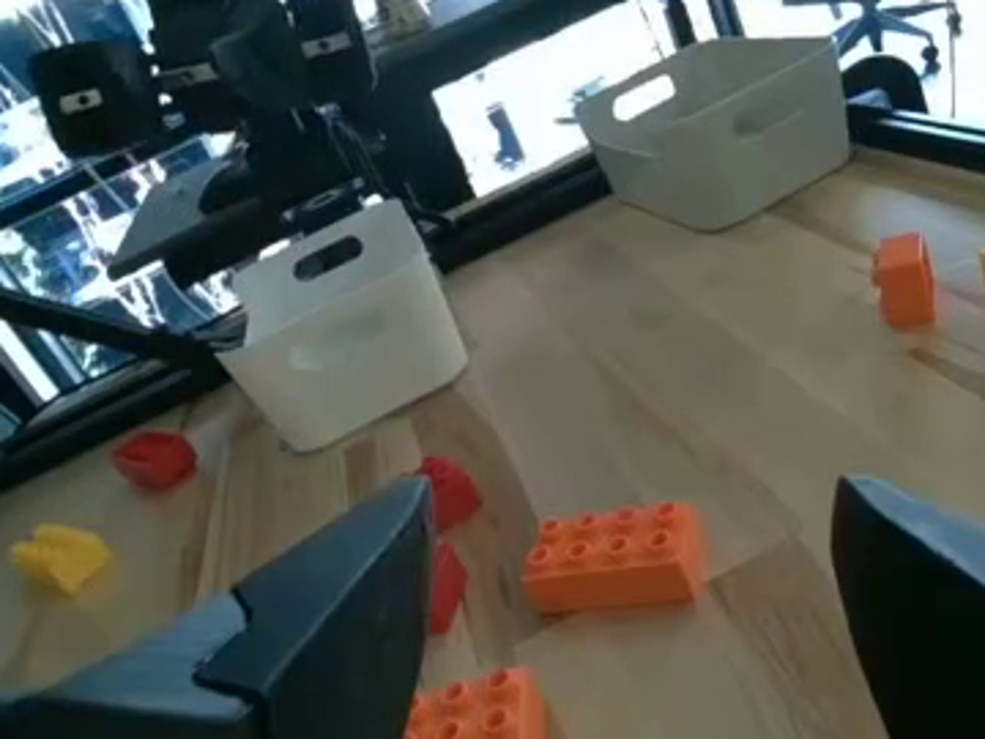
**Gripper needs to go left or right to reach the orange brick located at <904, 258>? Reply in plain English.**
Right, as far as I can tell.

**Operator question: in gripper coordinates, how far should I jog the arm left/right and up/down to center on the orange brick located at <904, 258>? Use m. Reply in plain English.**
To center the orange brick located at <904, 258> on the tool axis, the gripper moves 0.15 metres to the right and 0.04 metres down.

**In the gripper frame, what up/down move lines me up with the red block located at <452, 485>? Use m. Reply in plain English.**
In the gripper frame, the vertical correction needed to align with the red block located at <452, 485> is 0.15 metres down.

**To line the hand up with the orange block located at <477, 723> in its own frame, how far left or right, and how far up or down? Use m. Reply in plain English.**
Go 0.04 metres to the left and 0.15 metres down.

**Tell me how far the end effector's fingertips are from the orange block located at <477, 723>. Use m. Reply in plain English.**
Close to 0.20 metres.

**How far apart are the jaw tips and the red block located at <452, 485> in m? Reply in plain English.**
Roughly 0.32 metres.

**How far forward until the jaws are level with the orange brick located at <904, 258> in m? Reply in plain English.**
0.30 metres ahead.

